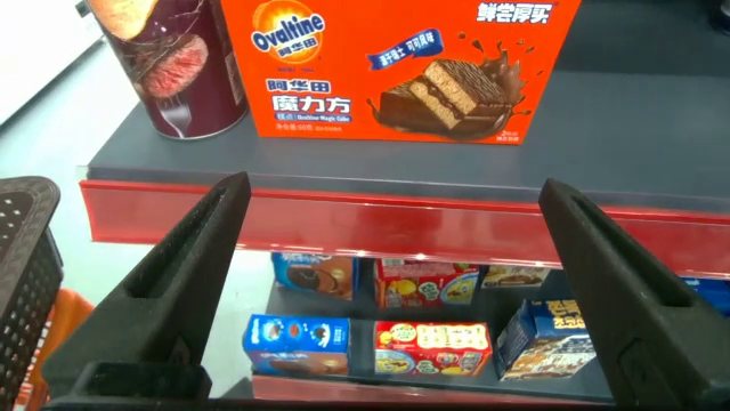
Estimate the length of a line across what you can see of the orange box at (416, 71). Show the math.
Physical size ≈ 16.8 cm
Endpoints: (241, 71), (550, 71)
Size in the image = 550 - 241 = 309 px
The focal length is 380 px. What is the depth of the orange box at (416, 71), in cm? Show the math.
Depth = focal length * physical size / size in the image = 380 * 16.8 / 309 = 20.7 cm
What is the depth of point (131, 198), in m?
0.23
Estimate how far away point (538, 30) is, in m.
0.18
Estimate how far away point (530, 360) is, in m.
0.45
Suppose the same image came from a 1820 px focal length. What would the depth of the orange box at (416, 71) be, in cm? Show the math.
Depth = focal length * physical size / size in the image = 1820 * 16.8 / 309 = 99.0 cm
